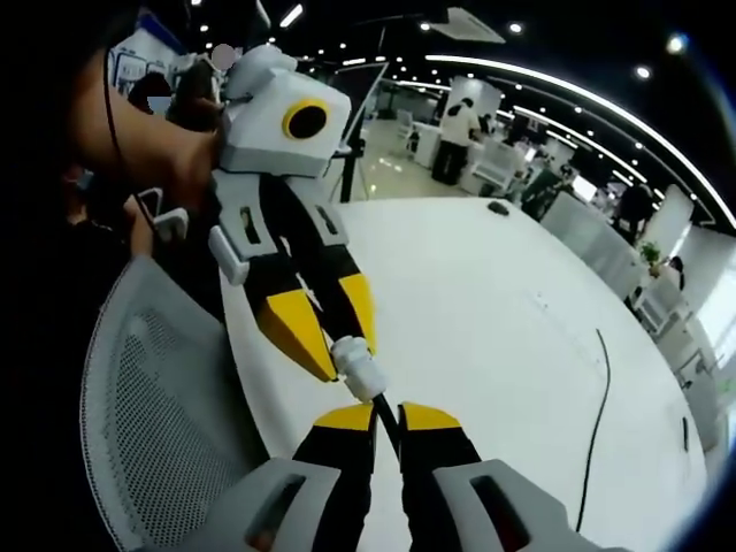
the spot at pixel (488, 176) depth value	260.2 cm
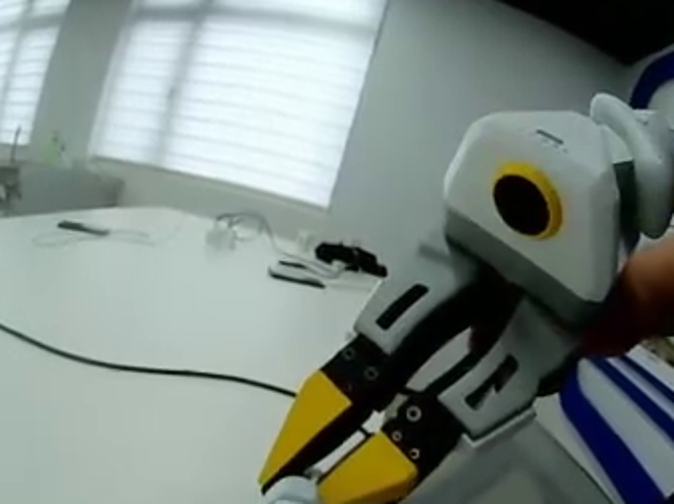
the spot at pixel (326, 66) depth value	244.2 cm
